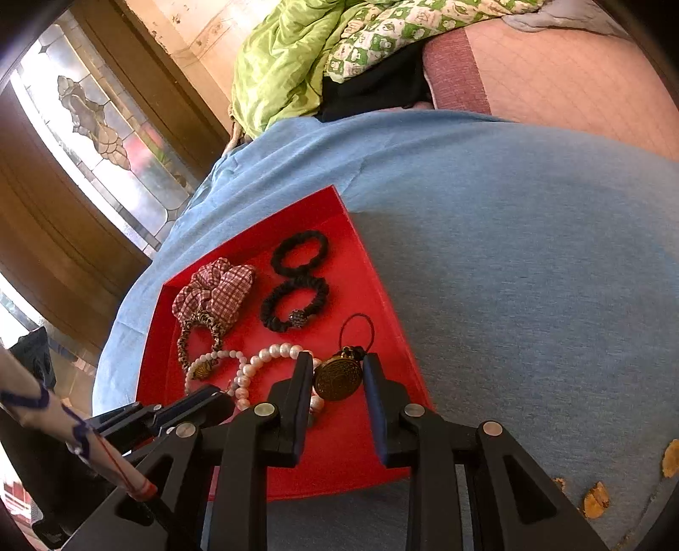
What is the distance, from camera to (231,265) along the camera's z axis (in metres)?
0.248

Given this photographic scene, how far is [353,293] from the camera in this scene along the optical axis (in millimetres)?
193

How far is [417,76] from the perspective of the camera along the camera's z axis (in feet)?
1.131

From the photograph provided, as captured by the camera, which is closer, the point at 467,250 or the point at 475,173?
the point at 467,250

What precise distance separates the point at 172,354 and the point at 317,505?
0.218m

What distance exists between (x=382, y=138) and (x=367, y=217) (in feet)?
0.583

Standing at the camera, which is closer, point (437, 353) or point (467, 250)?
point (437, 353)

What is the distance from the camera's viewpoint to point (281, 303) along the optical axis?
21.5 centimetres

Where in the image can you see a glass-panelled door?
(106, 140)

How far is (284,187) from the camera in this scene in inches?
13.41

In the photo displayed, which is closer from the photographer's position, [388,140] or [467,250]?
[467,250]

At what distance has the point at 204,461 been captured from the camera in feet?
0.201

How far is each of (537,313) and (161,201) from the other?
3.491 ft

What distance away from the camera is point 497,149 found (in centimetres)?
23.0

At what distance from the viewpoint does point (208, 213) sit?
392 millimetres

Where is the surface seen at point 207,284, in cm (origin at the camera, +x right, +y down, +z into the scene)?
(-12.4, -0.7, 23.2)

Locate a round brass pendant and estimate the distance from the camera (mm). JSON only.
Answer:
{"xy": [338, 378], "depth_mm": 121}

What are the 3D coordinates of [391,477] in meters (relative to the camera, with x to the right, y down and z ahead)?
(0.023, 0.077, 0.086)

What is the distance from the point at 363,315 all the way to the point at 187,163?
1014 mm
